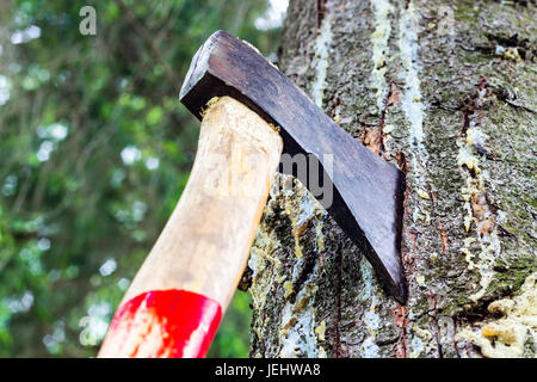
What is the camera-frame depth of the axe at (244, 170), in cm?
58.5
